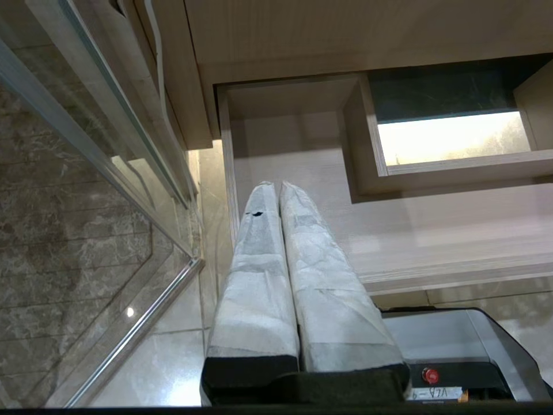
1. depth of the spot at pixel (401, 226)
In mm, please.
Depth: 754 mm.
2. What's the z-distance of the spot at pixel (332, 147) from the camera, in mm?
Estimated at 781 mm.
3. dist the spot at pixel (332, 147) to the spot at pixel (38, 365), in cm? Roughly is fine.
80 cm or so.
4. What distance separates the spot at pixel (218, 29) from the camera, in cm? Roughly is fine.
49 cm from the camera.
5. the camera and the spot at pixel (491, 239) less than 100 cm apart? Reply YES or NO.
YES
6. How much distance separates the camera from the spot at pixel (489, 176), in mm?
Looks like 751 mm.
